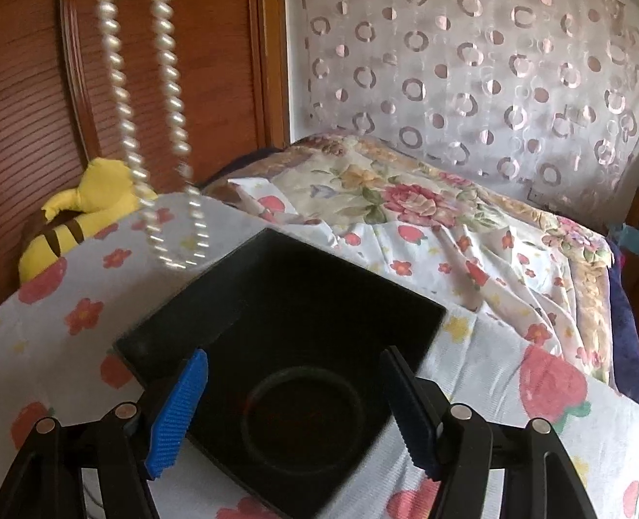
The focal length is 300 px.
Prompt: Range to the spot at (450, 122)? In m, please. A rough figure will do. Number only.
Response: 1.55

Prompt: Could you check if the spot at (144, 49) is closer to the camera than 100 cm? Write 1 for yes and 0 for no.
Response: 1

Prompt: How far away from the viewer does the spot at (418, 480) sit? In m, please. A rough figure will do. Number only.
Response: 0.12

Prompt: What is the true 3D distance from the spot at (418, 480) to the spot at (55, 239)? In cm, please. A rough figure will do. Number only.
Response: 67

